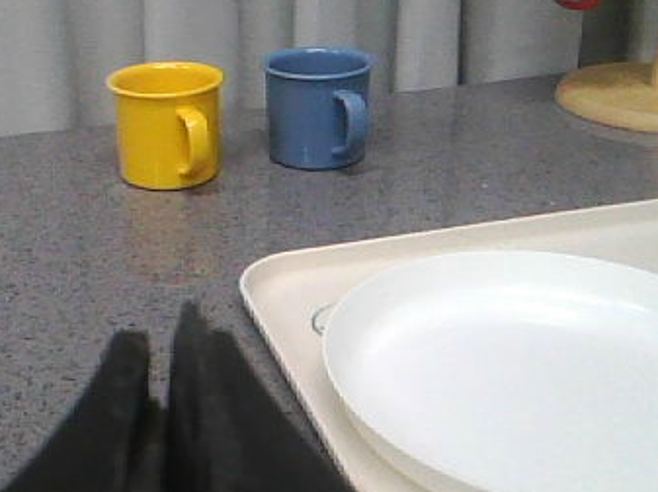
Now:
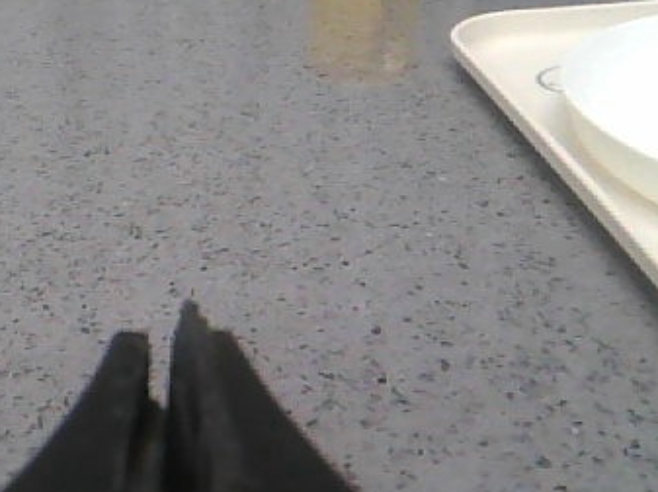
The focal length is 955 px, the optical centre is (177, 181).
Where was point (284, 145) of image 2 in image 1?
hidden
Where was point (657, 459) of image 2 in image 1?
out of view
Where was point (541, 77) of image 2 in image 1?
[314, 319]
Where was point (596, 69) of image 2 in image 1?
[353, 323]
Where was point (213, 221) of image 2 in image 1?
out of view
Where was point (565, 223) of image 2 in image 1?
out of view
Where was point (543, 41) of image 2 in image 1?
[317, 277]
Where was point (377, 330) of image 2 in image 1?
out of view
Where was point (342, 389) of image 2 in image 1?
out of view
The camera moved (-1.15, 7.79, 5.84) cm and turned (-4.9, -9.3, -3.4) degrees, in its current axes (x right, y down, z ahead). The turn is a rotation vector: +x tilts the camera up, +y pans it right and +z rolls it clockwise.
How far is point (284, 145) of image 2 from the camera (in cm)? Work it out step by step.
Same point in image 1: hidden, so can't triangulate
Estimated depth ≈ 35.3 cm
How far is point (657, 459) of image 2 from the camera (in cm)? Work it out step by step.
Same point in image 1: out of view, so can't triangulate
Estimated depth ≈ 20.1 cm
